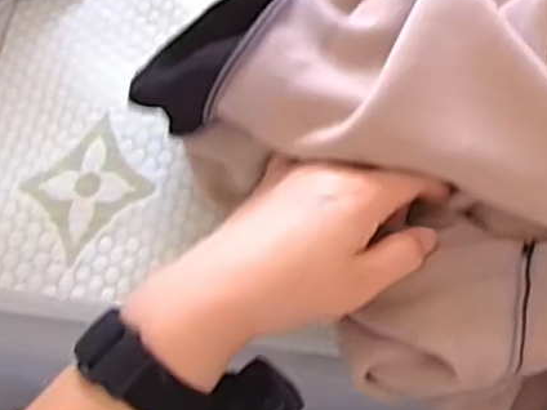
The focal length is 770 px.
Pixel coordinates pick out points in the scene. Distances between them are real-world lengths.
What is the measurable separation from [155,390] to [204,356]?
0.078 feet

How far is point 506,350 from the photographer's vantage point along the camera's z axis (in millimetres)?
366

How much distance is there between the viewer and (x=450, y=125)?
37.1 centimetres

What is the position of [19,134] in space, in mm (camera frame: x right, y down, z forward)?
(-163, -48, 563)

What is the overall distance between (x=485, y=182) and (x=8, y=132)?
339 millimetres

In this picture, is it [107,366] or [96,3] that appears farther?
[96,3]

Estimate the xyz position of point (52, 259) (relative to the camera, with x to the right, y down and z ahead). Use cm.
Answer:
(-13.2, 3.3, 52.5)

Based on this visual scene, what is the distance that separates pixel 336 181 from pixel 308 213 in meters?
0.02

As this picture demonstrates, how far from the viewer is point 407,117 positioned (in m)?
0.37

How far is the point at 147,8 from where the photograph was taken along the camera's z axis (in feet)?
1.95

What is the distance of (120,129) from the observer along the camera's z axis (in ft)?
1.79

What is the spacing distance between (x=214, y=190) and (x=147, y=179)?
6.1cm

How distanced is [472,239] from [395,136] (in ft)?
0.23

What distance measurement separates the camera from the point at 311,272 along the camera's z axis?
1.180ft

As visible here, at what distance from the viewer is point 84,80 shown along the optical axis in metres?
0.57

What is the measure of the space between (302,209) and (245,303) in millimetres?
49

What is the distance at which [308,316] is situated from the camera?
1.195 feet

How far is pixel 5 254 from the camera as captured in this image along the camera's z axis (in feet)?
1.73

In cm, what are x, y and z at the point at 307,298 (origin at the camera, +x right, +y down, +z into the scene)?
(1.7, 4.3, 36.1)
